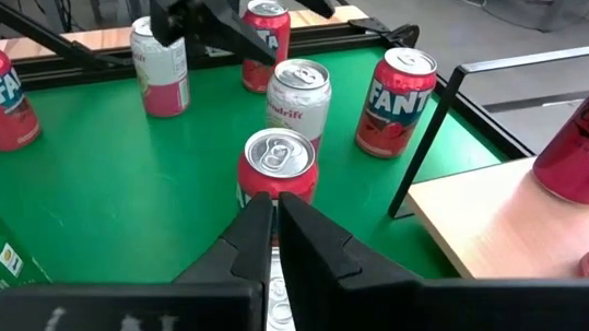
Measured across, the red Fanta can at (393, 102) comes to 6.3 centimeters.
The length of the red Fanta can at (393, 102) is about 12.9 centimeters.
